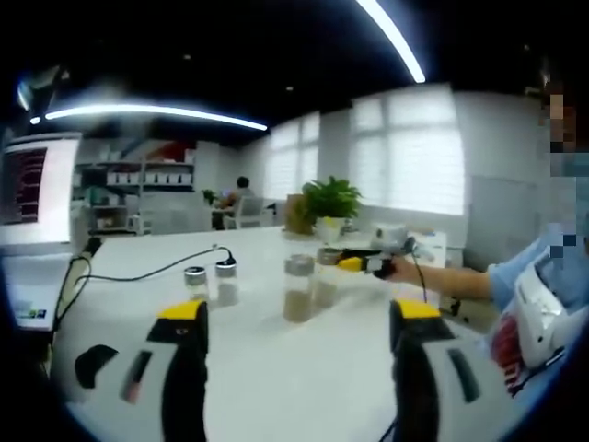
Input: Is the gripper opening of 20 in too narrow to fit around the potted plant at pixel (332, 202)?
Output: no
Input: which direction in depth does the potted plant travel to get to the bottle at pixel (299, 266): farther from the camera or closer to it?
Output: closer
